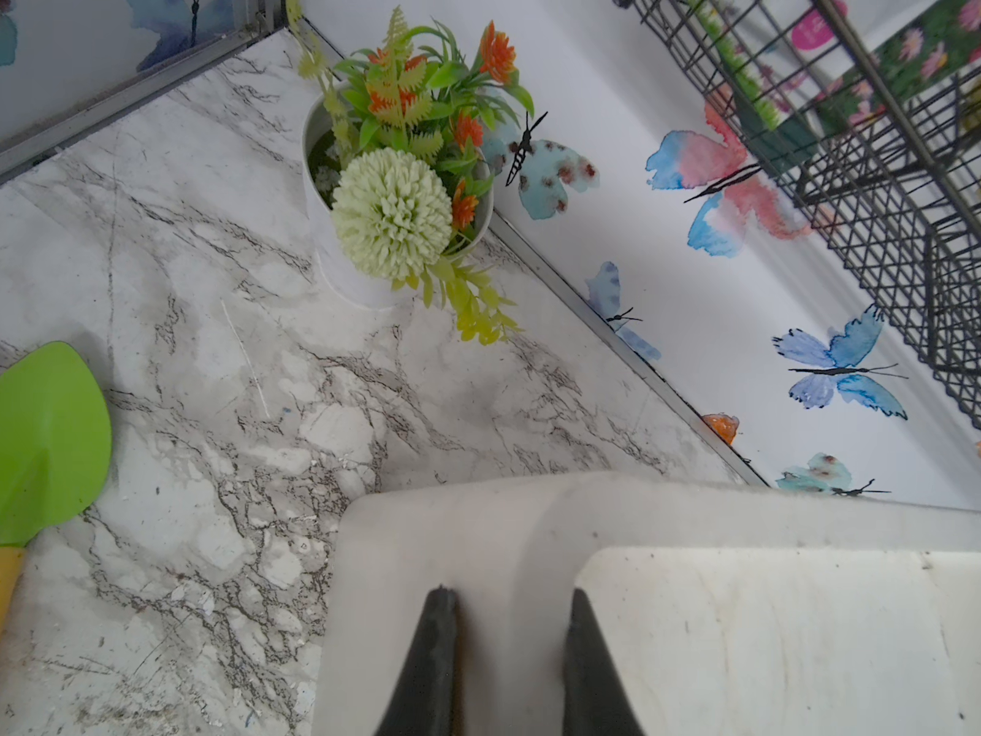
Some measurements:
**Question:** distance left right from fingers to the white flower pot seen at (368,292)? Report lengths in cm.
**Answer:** 9.8 to the left

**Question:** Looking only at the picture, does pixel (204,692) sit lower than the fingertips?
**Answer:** yes

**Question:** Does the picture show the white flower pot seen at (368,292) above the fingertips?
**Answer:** yes

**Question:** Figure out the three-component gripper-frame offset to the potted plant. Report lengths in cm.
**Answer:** 4.7 to the left; 8.1 up; 16.8 forward

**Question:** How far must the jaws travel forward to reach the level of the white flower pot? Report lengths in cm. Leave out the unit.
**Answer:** 26.3

